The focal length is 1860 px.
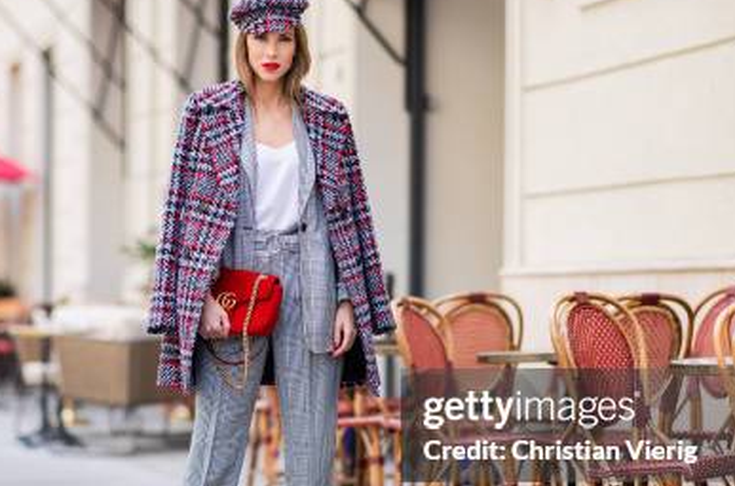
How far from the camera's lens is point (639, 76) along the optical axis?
9.08 meters

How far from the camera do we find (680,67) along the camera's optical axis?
28.6 feet

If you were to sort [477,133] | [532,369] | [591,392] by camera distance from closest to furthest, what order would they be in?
[591,392], [532,369], [477,133]

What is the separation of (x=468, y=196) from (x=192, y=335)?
25.4 feet

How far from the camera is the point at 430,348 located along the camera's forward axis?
760cm

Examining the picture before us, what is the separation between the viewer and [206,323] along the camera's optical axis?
5.40 meters

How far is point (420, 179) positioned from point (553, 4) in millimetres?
3266

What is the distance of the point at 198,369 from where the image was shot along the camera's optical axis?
553 centimetres

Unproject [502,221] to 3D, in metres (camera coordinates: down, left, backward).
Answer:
(-0.15, -0.94, -13.02)

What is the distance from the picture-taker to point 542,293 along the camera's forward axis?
387 inches

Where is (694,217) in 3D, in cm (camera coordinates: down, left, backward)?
(-12, -150, -860)

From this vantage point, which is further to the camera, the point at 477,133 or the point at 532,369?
the point at 477,133

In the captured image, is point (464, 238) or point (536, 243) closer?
point (536, 243)

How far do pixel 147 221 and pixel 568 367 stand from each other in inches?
456

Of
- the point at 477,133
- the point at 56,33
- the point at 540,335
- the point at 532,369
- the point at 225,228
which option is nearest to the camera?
the point at 225,228

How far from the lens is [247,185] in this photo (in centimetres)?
548

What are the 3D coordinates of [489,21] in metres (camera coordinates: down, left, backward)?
(-1.52, -0.83, -12.82)

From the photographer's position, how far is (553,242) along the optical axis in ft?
32.2

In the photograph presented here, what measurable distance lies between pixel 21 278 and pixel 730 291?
1674 centimetres

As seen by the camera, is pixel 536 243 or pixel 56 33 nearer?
pixel 536 243

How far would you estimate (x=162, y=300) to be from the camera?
5.43m

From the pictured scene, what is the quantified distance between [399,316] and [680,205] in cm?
178

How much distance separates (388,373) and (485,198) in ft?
7.17
